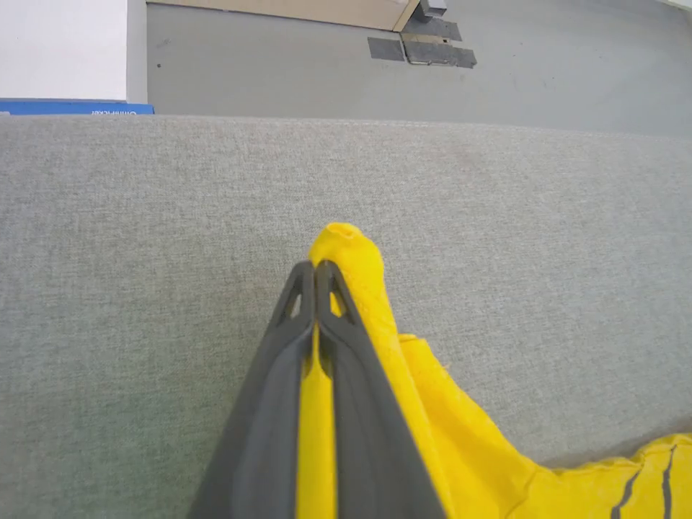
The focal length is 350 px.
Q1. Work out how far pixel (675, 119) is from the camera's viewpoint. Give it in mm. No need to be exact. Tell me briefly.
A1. It's roughly 1028 millimetres from the lens.

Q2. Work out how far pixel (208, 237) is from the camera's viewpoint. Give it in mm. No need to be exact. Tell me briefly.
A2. It's roughly 143 millimetres from the lens.

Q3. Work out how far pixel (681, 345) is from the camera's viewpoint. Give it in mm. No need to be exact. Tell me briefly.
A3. It's roughly 230 millimetres from the lens.

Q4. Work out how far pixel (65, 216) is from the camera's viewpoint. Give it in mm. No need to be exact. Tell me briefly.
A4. It's roughly 125 millimetres from the lens.

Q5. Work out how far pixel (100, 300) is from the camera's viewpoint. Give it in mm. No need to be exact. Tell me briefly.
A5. It's roughly 122 millimetres from the lens.

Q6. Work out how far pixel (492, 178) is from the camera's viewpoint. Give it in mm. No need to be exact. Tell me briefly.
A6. It's roughly 215 millimetres from the lens.

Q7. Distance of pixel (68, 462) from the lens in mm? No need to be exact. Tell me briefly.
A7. Roughly 106 millimetres from the viewpoint.

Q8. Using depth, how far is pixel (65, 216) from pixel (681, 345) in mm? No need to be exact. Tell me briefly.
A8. Approximately 338 millimetres.

